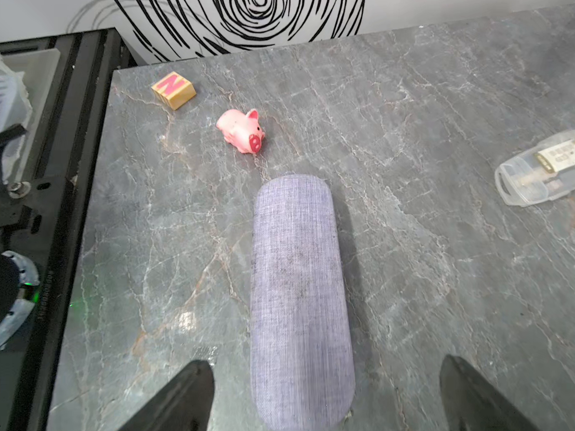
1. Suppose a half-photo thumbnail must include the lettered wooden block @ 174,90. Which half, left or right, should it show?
Left
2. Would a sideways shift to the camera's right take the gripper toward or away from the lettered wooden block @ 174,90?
Away from
